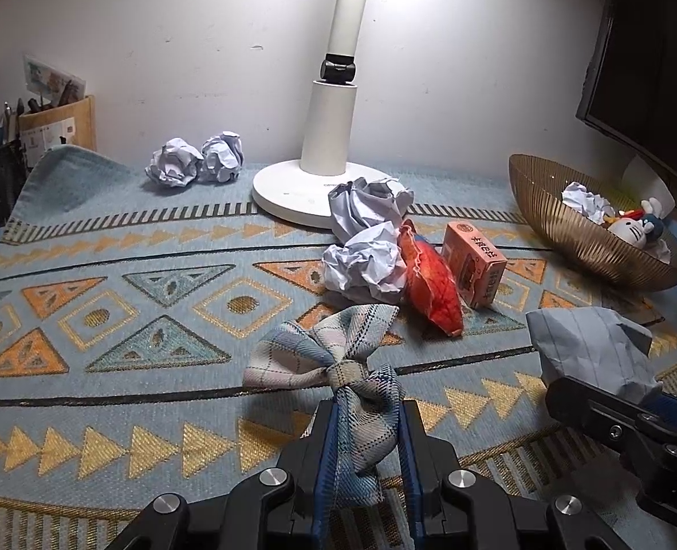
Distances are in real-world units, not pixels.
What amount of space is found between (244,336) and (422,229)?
20.6 cm

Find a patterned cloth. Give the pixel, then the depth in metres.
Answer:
(112,311), 0.193 metres

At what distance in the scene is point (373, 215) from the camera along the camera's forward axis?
0.806 ft

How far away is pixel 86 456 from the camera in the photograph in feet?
0.38

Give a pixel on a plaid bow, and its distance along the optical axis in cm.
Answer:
[335,356], 12.8 cm

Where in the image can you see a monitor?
[673,82]

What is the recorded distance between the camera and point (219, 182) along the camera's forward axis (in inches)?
14.38

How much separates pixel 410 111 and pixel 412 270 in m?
0.30

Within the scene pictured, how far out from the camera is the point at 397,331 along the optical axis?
0.21 m

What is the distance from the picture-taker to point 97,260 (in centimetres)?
23.5

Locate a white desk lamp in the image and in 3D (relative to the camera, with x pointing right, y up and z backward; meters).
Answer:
[335, 127], at (-0.005, 0.151, -0.338)

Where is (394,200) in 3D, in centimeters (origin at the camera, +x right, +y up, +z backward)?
(4.2, 5.8, -26.3)

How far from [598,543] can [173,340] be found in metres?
0.20

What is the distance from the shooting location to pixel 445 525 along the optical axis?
0.193ft

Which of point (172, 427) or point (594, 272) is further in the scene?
point (594, 272)

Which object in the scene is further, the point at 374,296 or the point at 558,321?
the point at 374,296

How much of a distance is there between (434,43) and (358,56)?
0.329ft

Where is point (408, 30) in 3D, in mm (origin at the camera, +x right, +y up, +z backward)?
(77, 305, -350)

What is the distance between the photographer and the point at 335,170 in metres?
0.37

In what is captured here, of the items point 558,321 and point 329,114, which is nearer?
point 558,321

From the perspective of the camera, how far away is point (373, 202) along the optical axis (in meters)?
0.25
